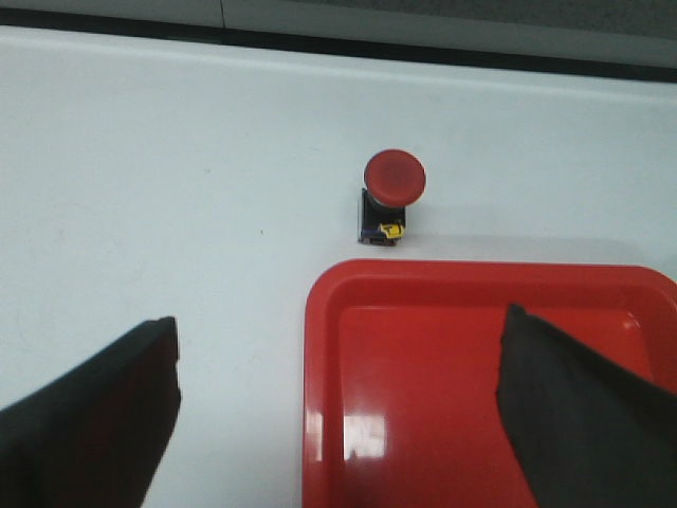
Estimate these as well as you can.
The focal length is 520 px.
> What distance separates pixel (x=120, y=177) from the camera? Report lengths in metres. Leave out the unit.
0.385
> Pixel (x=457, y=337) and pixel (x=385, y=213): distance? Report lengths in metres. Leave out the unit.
0.101
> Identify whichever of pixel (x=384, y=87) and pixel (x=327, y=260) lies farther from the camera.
pixel (x=384, y=87)
